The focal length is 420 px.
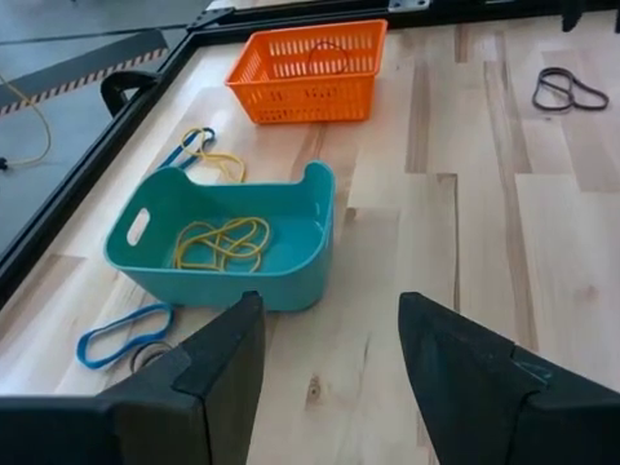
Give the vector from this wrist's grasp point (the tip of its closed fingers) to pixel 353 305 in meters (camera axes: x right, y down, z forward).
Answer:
(0.023, 0.030, 0.178)

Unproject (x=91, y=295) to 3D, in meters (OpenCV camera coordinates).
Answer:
(-0.178, 0.051, 0.332)

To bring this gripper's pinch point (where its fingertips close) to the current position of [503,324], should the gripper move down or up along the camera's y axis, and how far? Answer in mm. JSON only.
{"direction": "down", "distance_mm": 37}

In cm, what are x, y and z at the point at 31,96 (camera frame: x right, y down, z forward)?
(-182.2, -89.2, 266.1)

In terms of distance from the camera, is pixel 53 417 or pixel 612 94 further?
pixel 612 94

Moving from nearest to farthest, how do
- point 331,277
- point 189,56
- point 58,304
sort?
point 331,277, point 58,304, point 189,56

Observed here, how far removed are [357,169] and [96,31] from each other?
370.3cm

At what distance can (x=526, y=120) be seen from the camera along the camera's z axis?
0.385m

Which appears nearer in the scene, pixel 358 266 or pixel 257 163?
pixel 358 266

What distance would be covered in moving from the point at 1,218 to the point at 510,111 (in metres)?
2.136

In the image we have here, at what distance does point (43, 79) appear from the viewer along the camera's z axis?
9.205 ft

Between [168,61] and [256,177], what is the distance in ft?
0.944

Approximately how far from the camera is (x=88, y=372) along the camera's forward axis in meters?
0.285

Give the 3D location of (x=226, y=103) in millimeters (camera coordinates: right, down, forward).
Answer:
(-99, -152, 495)

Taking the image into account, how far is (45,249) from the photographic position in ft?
1.238

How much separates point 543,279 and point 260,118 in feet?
0.999

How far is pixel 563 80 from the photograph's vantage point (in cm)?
41.4

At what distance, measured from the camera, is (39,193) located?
1921 millimetres

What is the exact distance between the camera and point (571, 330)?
25.3 centimetres

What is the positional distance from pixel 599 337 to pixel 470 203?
0.127 metres

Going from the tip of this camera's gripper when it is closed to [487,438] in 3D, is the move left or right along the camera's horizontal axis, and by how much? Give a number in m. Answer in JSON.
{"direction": "right", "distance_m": 0.022}

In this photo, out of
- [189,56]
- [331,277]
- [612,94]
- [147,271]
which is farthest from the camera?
[189,56]

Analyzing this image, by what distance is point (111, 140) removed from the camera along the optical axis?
46.1cm

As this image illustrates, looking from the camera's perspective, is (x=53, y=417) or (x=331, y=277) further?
(x=331, y=277)

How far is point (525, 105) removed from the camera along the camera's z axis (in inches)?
15.76

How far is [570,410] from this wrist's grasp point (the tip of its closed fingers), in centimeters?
6.4

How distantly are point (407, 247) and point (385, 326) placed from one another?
0.220 feet
